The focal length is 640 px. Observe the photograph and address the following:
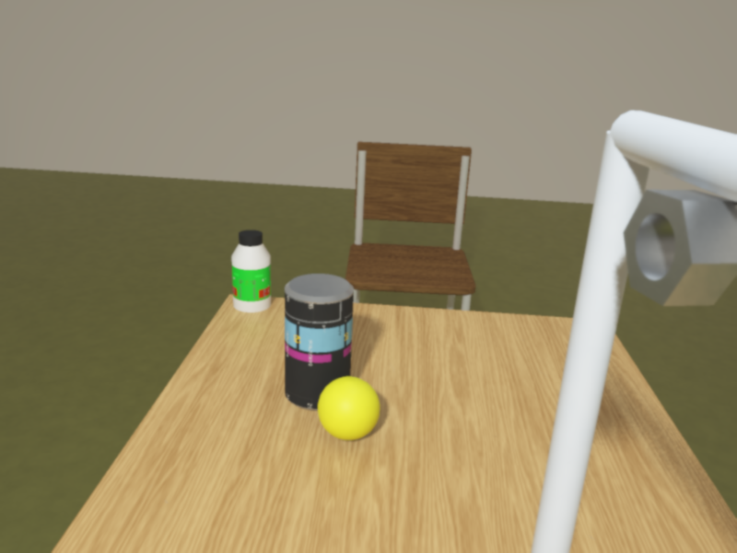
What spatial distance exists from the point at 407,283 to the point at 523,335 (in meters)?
1.32

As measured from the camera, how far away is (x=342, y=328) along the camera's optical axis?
601 mm

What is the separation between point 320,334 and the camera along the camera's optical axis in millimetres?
592

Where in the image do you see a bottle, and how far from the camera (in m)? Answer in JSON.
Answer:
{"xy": [251, 273], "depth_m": 0.811}

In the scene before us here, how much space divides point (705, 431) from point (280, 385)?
2029 mm

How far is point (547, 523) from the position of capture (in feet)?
0.98

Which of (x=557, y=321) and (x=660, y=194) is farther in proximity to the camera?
(x=557, y=321)

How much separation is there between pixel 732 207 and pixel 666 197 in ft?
0.06

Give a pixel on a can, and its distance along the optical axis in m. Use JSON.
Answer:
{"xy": [316, 335], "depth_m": 0.592}

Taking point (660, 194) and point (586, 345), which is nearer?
point (660, 194)

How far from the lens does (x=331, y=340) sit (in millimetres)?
597

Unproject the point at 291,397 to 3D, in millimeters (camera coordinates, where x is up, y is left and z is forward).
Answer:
(-119, 76, 628)

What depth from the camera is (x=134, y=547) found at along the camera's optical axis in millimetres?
456

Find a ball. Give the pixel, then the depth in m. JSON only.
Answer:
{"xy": [348, 408], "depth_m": 0.555}

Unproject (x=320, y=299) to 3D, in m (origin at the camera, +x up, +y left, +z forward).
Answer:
(-0.021, 0.044, 0.582)

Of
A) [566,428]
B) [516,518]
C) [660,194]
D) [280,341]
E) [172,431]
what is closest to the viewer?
[660,194]

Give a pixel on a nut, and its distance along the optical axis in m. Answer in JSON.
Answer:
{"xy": [696, 247], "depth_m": 0.180}

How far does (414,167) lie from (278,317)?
1.64 meters

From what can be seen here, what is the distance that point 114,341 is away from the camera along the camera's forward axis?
2.62 metres

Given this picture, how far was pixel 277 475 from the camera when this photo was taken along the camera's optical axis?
536 millimetres

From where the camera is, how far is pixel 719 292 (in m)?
0.19
